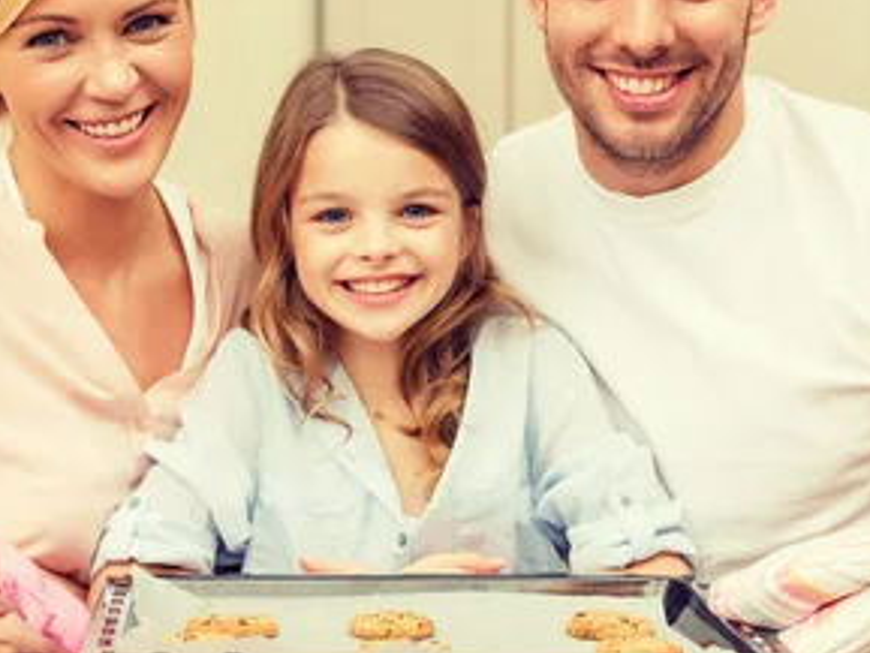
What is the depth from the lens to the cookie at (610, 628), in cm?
144.4
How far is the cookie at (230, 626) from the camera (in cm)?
142.6
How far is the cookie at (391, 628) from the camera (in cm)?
142.5
